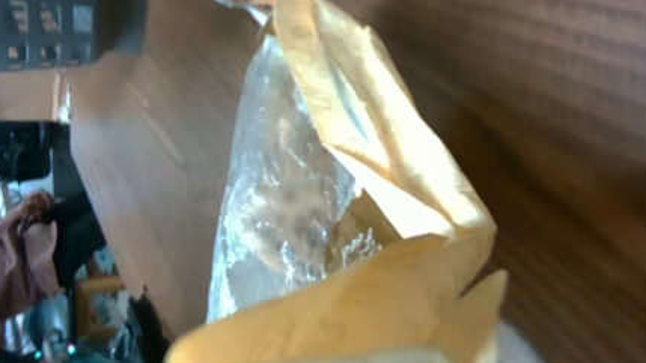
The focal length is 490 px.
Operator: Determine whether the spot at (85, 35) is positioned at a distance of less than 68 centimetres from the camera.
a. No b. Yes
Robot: b
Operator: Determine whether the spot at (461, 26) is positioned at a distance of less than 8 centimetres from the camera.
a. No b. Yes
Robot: a
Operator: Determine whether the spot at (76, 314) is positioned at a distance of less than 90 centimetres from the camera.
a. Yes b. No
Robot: b
